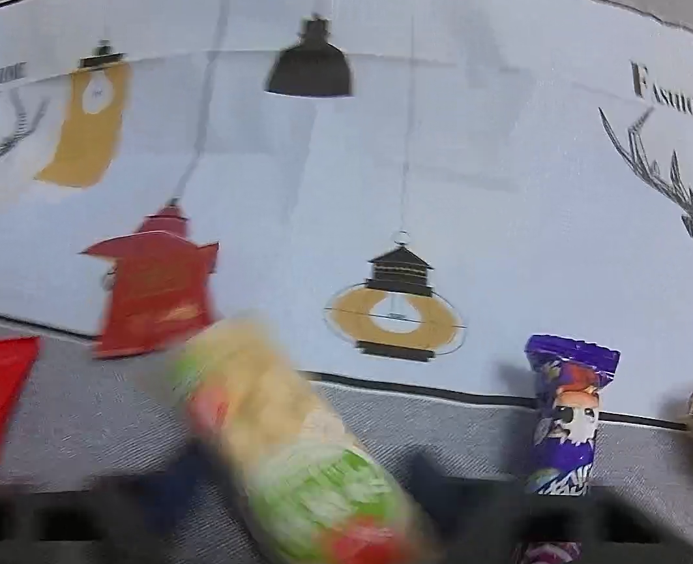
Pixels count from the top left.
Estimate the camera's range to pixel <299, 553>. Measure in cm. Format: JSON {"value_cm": 9.9}
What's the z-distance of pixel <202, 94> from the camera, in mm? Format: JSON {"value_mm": 303}
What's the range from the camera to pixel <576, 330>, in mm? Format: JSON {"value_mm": 224}
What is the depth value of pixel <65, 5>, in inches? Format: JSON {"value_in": 12.1}
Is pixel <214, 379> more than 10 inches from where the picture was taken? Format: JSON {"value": false}
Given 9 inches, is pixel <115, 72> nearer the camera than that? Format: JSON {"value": false}
